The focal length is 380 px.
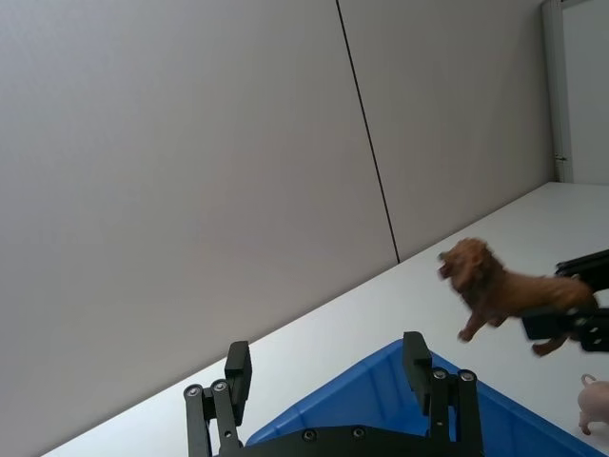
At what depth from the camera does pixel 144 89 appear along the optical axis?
0.44 metres

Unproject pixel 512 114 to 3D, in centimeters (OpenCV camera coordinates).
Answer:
(39.8, -20.9, 71.8)

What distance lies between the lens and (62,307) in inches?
17.12

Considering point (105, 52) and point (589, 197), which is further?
point (589, 197)

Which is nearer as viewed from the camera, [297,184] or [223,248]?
[223,248]

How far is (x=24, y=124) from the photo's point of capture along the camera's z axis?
0.40 m

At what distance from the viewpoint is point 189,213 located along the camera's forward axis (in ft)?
1.60

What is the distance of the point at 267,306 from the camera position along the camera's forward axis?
1.830ft

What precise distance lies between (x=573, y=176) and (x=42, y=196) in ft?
2.94

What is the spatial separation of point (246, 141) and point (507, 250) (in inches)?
17.18

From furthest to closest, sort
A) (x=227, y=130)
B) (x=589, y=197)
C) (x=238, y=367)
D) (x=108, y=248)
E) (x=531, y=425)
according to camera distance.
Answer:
(x=589, y=197) → (x=227, y=130) → (x=108, y=248) → (x=531, y=425) → (x=238, y=367)

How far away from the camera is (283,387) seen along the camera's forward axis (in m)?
0.44

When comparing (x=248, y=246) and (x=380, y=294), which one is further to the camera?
(x=380, y=294)

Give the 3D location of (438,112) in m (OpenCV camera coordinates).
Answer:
(0.227, -0.189, 0.642)

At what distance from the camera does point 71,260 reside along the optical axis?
0.43m

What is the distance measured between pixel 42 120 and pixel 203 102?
0.579ft

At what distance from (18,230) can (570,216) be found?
0.80 m

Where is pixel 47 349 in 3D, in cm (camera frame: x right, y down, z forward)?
(-30.3, 14.8, 43.4)

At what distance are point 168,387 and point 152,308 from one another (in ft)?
0.38

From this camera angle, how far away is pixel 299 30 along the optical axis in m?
0.52

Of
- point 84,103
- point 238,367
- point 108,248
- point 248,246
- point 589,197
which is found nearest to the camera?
point 238,367

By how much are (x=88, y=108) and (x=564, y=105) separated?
0.80 metres

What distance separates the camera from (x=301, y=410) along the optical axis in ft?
1.00
